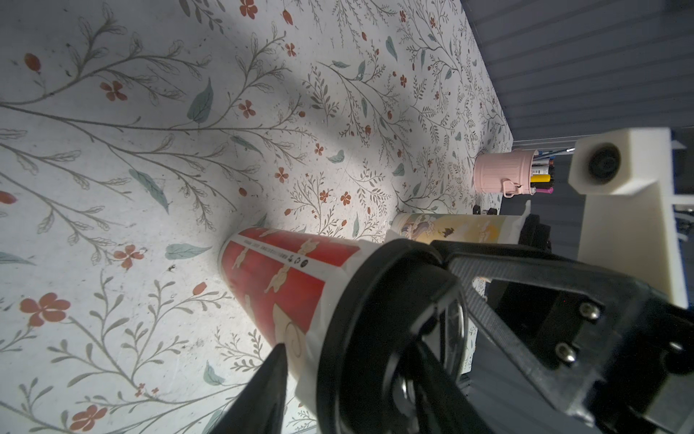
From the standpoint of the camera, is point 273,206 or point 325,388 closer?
point 325,388

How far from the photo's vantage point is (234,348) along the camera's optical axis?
0.23 meters

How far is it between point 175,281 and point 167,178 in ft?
0.25

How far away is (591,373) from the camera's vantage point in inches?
3.88

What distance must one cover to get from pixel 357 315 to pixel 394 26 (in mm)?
389

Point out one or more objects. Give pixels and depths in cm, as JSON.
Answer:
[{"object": "red cup", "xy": [277, 286], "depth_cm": 12.6}, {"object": "black lid", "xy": [375, 339], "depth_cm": 8.0}]

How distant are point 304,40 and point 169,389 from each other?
1.052ft

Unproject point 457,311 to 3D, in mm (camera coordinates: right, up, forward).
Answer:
(45, -36, 99)

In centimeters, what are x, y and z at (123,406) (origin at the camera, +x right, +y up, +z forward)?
(-16.3, -13.0, 17.7)

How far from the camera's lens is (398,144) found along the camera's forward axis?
37.8 centimetres

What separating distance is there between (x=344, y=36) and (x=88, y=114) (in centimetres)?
24.8

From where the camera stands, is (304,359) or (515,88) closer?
(304,359)

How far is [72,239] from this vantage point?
153 mm

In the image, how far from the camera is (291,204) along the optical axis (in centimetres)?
25.8

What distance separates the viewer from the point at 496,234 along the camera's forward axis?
0.872 ft

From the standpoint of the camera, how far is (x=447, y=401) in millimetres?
66

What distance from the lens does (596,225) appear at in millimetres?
136

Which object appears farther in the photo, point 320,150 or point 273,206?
point 320,150
